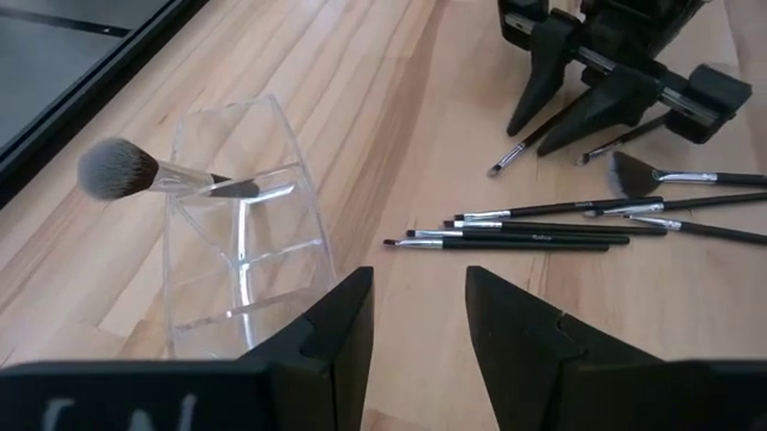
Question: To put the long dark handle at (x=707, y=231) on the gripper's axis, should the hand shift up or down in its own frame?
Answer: Down.

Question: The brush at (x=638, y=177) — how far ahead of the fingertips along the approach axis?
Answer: 6.7 inches.

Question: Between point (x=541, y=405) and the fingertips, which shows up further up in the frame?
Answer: The fingertips.

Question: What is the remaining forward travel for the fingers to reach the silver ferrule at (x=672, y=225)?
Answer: 5.4 inches.

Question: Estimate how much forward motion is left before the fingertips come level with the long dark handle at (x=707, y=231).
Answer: 5.2 inches.

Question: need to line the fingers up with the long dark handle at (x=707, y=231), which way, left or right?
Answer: Right.

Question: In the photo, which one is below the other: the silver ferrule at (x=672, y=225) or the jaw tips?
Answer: The jaw tips.

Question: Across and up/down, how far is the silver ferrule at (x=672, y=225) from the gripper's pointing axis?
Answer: Right: 6.9 inches, down: 1.3 inches.

